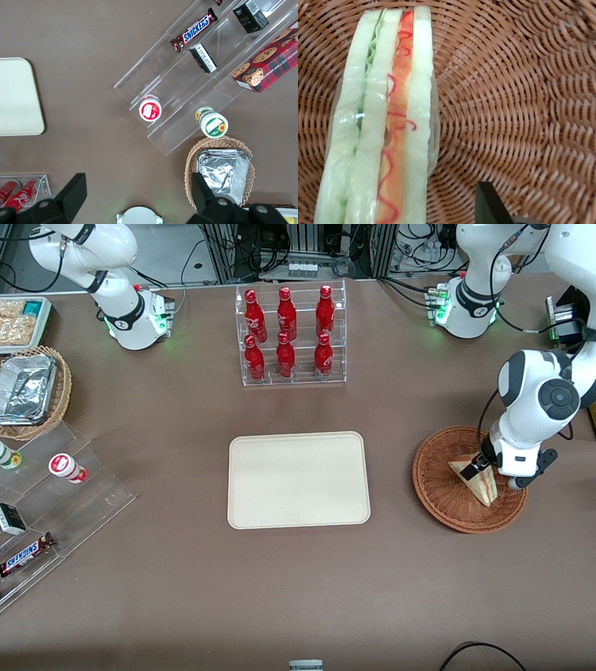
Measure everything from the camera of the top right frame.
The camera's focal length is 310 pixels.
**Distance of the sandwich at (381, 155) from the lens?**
I'd estimate 139mm.

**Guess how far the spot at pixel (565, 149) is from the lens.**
240mm.

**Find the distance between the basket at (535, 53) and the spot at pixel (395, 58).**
Just about 119mm.

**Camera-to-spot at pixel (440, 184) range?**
I'd estimate 253mm.

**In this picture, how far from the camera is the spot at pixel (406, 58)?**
The spot at pixel (406, 58) sits about 163mm away.

